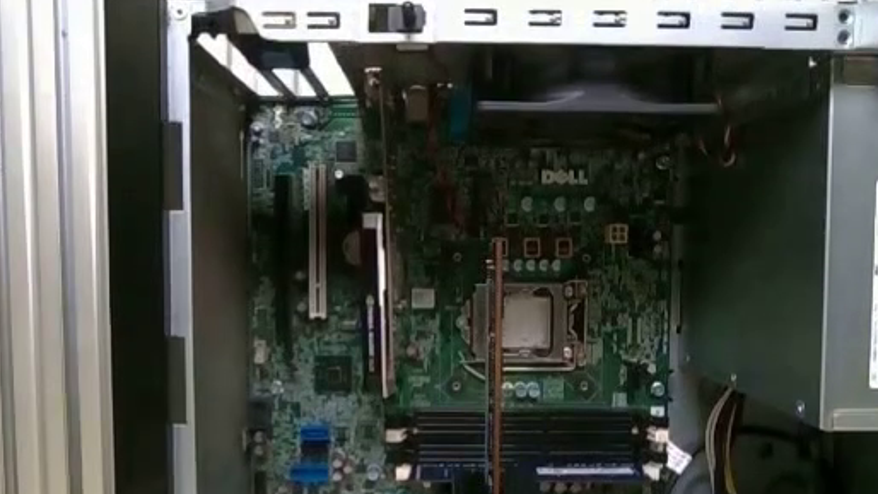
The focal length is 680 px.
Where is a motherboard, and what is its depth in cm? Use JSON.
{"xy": [378, 211], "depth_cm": 33.3}
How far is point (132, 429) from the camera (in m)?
0.24
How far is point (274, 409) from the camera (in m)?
0.40
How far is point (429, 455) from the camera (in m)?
0.39
